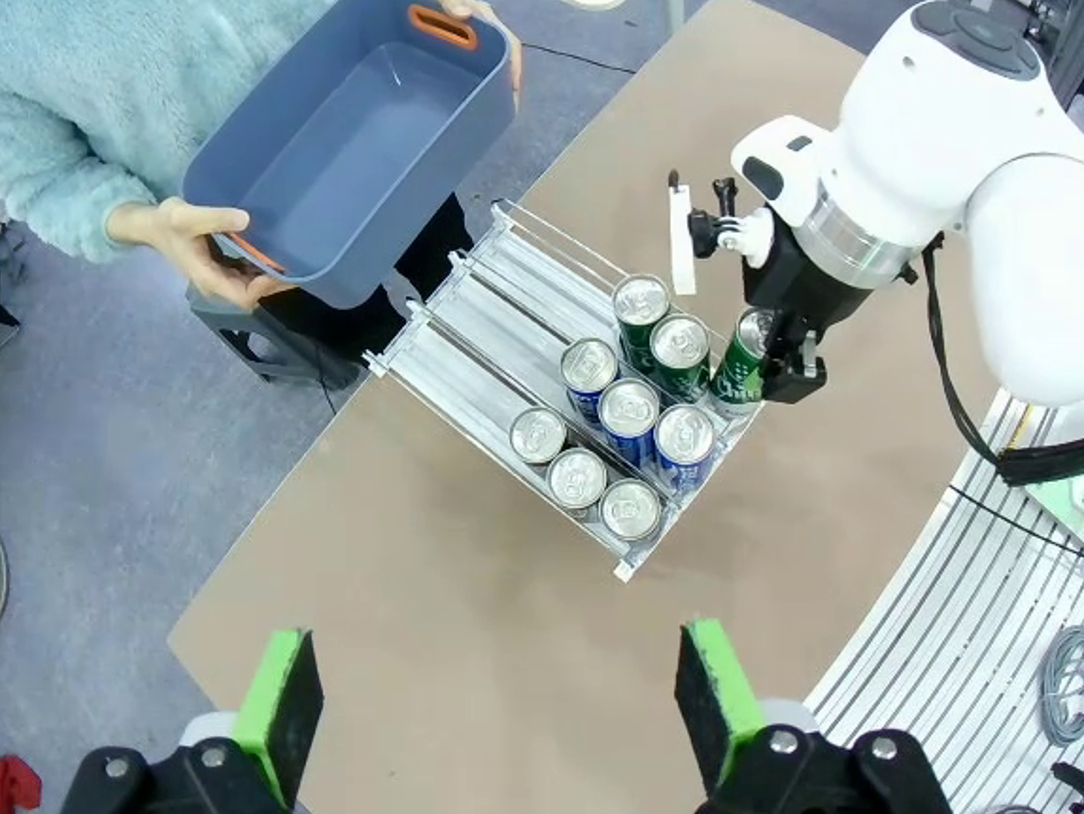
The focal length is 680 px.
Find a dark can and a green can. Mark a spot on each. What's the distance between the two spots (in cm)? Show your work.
Dark can: pixel (629, 410), depth ≈ 56.1 cm
Green can: pixel (737, 378), depth ≈ 55.0 cm
Difference across the image ≈ 9.6 cm
Depth difference = 56.1 - 55.0 = 1.1 cm
Total distance = √(difference across the image² + depth difference²) = √(9.6² + 1.1²) = 9.7 cm
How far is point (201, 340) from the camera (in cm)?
195.8
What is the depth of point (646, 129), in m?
0.790
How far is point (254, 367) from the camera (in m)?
1.790
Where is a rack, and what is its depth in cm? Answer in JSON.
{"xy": [478, 354], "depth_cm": 75.8}
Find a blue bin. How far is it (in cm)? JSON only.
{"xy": [365, 127], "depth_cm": 62.4}
